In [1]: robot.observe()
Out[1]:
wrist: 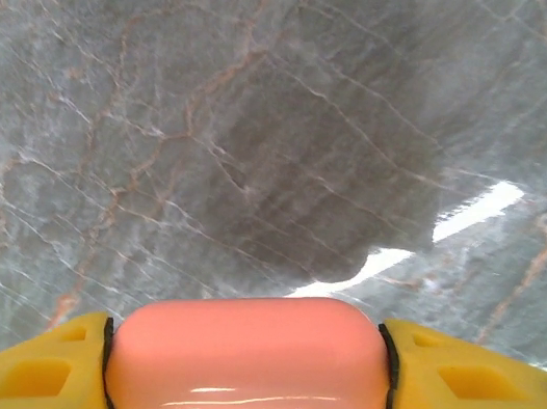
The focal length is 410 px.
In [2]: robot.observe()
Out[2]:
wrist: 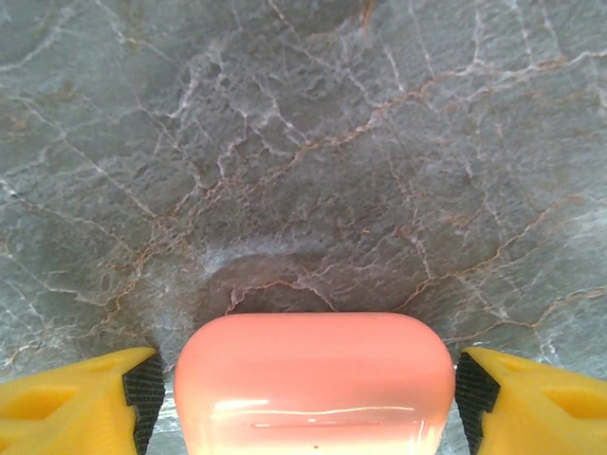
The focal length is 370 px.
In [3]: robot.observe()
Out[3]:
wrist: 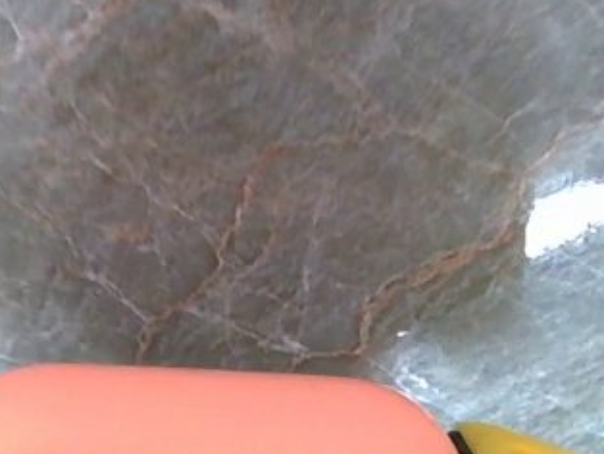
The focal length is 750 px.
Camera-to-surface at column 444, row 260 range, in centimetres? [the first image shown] 11.7
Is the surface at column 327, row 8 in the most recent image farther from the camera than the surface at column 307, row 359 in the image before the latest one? yes
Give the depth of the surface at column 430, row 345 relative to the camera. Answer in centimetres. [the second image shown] 7.6
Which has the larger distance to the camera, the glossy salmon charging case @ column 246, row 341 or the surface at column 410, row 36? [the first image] surface at column 410, row 36
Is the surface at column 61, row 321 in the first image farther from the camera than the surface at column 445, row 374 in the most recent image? yes
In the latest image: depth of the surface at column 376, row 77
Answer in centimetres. 9.6
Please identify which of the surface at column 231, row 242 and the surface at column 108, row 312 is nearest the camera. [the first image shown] surface at column 231, row 242
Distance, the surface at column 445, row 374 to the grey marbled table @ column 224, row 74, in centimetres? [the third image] 5.5
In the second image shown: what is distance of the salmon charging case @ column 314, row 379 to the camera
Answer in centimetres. 7.0
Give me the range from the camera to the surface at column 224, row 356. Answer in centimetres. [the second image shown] 7.2
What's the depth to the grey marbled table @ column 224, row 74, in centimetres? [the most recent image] 9.6
